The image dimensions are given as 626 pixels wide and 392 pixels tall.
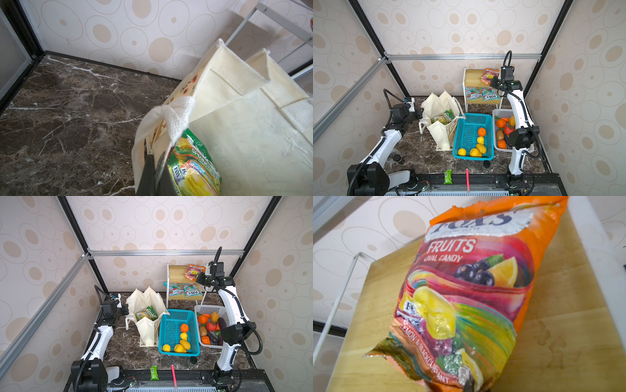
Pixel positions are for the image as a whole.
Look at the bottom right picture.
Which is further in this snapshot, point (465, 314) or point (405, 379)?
point (405, 379)

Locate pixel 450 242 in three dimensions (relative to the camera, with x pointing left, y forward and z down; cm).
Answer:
(1.3, 11.3, -3.4)

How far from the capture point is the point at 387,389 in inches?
5.68

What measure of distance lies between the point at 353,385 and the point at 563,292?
0.222m

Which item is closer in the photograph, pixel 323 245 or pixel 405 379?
pixel 405 379

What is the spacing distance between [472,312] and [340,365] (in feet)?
0.686

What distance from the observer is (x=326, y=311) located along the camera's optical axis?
605 millimetres

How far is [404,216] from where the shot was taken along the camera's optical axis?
284 millimetres

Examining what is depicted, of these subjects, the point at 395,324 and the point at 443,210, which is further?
the point at 443,210

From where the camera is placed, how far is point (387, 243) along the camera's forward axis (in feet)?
1.111

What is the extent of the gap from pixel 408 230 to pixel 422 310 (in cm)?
25.3

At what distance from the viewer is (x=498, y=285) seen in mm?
87

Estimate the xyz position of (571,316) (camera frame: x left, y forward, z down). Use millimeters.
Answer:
(-65, 94, 14)

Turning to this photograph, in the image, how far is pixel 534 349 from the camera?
0.321 feet

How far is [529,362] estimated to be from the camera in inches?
3.77

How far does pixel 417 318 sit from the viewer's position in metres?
0.110

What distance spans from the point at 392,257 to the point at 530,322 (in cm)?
22.3
